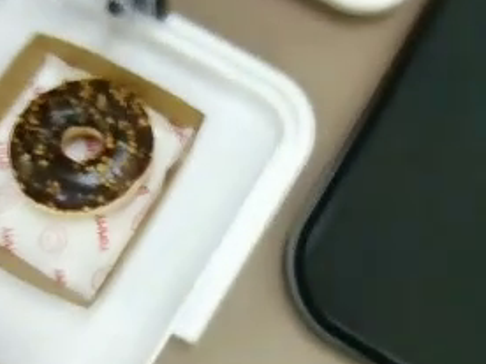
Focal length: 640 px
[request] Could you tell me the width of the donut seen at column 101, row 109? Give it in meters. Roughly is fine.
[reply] Somewhere near 0.09 meters.
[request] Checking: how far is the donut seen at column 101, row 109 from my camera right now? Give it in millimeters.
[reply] Looks like 387 millimeters.
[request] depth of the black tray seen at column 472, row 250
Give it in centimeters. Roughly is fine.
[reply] Maybe 41 centimeters.
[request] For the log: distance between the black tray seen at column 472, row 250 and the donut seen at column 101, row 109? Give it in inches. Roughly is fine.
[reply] 11 inches or so.
